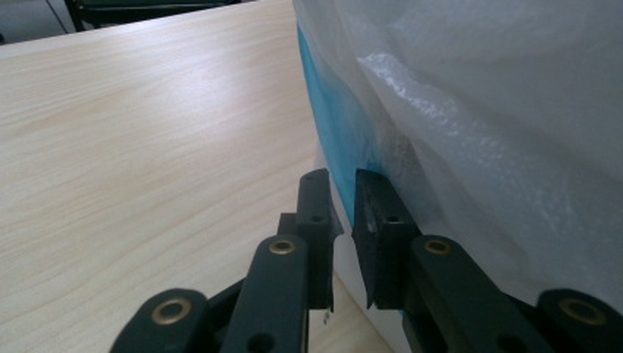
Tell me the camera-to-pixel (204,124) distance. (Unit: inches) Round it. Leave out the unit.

9

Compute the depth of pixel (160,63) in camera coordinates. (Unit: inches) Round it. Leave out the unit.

11

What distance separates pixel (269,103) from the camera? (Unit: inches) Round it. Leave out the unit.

10

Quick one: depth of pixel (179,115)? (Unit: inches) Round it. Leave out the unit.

9

